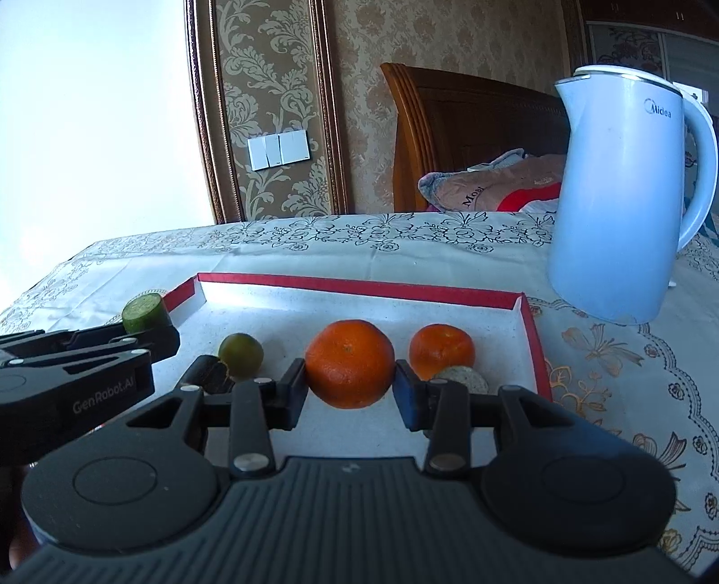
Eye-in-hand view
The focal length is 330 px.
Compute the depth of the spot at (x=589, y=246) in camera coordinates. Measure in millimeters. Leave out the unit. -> 244
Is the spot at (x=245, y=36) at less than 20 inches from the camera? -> Nope
